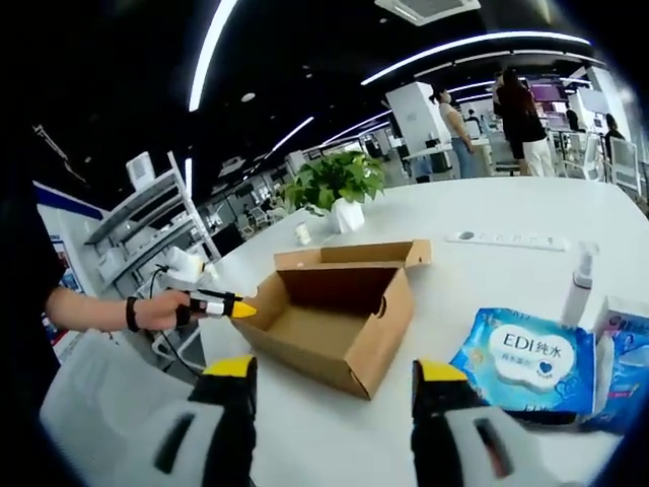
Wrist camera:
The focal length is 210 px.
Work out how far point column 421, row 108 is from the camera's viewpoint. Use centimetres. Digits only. 389.1
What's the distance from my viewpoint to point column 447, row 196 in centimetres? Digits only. 71.3
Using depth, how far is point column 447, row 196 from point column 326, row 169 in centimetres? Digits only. 47.0
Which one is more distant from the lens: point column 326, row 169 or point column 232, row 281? point column 232, row 281
